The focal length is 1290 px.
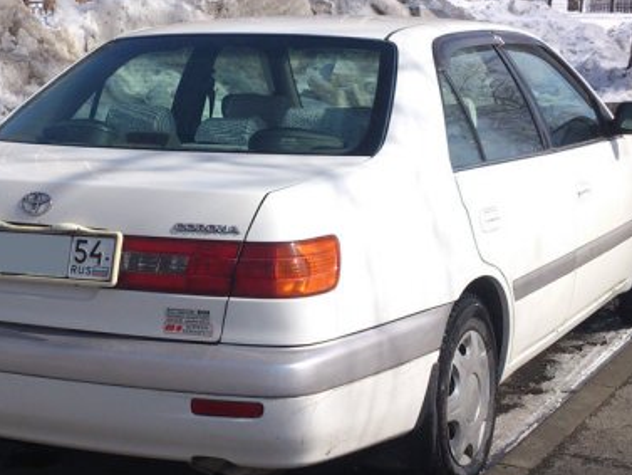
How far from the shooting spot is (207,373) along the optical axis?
3356 millimetres

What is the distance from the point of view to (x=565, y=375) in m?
5.69

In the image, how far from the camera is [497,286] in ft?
14.2

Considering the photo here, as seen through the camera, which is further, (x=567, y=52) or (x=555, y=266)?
(x=567, y=52)

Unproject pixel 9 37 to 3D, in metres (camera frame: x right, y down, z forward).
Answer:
(-4.11, -2.67, 17.05)

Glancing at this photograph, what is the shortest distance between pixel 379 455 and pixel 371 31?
1.49 meters

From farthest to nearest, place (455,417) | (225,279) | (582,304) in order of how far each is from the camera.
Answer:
(582,304), (455,417), (225,279)

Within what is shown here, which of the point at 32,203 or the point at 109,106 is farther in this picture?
the point at 109,106

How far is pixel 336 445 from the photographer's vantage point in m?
3.52

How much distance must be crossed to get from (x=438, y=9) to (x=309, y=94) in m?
19.4

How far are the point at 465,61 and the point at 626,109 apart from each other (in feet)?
3.96

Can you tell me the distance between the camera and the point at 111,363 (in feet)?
11.2

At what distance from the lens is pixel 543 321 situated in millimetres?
4873

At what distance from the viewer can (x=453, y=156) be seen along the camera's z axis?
424 cm

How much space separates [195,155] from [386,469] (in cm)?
128

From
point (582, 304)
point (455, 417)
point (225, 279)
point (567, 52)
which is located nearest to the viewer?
point (225, 279)

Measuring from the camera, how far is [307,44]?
454 centimetres

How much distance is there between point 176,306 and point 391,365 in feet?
2.17

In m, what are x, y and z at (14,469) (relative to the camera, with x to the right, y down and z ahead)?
(-1.05, 0.81, 4.45)

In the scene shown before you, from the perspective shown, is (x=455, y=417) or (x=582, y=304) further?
(x=582, y=304)

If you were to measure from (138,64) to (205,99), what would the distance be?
16.5 inches

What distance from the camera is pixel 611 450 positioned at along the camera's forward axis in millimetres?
4659

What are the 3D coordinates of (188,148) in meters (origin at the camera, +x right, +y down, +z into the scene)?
(-0.40, -0.28, 4.08)
